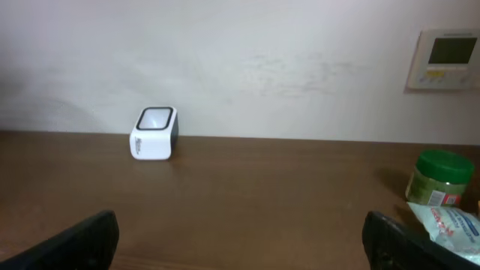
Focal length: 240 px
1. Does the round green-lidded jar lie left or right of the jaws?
Pretty sure it's right.
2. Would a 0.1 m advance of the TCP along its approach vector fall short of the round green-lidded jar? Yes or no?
Yes
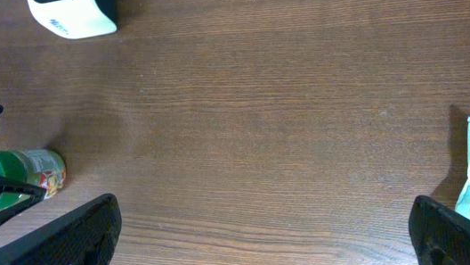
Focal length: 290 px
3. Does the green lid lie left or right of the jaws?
Pretty sure it's left.
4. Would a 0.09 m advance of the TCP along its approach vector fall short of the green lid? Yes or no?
Yes
